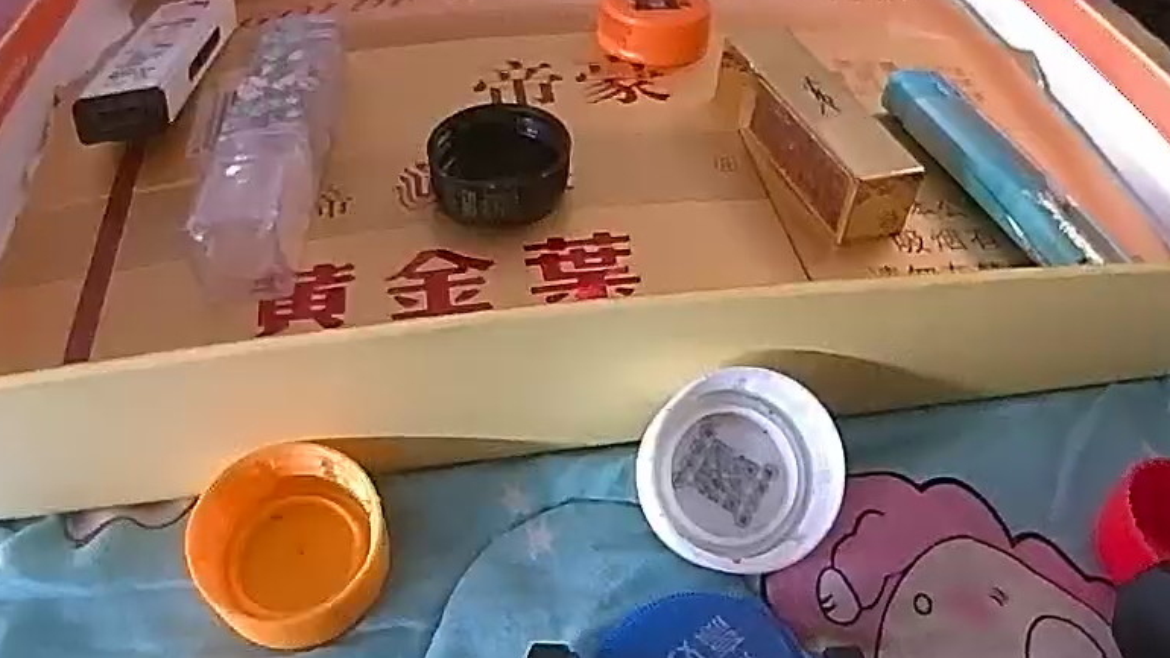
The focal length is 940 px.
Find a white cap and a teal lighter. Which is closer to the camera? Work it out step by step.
White cap: pixel (740, 487), depth ≈ 14.4 cm
Teal lighter: pixel (1003, 180), depth ≈ 20.3 cm
Compare the depths: 14.4 < 20.3
Closer to the camera: white cap
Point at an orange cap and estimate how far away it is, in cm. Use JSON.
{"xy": [657, 20], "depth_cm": 22.4}
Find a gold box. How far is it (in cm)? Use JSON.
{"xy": [828, 142], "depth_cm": 19.2}
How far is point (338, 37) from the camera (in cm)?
19.7
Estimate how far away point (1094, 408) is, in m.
0.174
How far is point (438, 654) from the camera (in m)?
0.129
